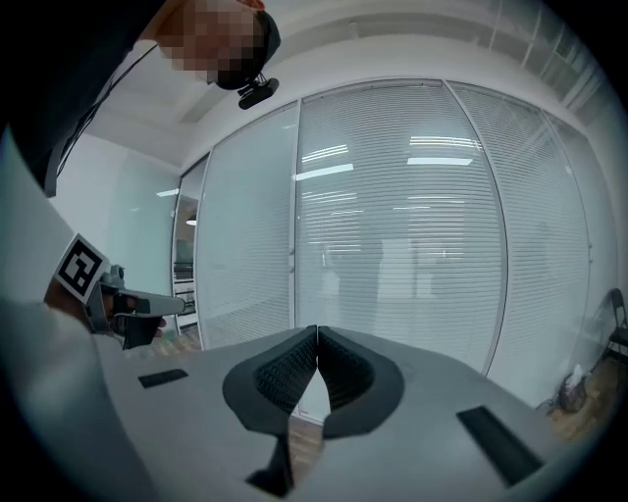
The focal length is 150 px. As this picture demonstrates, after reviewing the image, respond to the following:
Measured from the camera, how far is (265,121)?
0.879m

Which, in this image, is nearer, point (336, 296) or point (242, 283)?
point (336, 296)

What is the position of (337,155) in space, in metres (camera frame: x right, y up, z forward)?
(0.103, 0.501, 0.671)

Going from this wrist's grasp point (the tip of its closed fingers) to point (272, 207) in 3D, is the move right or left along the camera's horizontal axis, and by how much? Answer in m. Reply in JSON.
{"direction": "left", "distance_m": 0.249}

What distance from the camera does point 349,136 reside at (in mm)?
646

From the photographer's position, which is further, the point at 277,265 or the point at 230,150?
the point at 230,150

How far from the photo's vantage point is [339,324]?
2.121ft

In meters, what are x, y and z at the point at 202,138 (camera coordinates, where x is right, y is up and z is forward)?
(-1.391, 1.400, 1.260)

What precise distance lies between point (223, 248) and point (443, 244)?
1.272 m

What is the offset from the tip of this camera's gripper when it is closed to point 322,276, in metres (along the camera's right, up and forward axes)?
(0.033, -0.058, 0.581)

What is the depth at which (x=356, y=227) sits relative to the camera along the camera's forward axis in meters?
0.630

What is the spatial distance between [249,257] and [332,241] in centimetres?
52.4

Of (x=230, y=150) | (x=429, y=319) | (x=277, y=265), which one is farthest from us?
(x=230, y=150)

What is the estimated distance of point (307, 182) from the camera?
0.731 m

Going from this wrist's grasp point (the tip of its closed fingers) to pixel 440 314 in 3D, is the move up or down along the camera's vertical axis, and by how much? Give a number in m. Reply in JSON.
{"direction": "down", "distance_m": 0.196}

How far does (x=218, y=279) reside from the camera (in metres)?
0.980

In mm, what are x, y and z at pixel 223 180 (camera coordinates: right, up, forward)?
(-753, 585, 1006)

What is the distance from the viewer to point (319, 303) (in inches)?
27.08

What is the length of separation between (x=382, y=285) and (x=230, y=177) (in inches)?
49.14

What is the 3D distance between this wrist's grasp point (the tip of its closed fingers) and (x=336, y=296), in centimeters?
57.8

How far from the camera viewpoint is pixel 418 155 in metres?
0.519

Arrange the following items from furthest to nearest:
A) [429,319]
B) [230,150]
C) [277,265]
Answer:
[230,150], [277,265], [429,319]

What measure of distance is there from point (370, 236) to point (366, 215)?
0.317 ft

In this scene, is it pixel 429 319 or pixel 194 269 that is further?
pixel 194 269

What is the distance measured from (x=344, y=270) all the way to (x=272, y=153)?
85.2 cm

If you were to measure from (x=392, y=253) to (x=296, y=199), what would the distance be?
0.538 m

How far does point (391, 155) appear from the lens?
569 millimetres
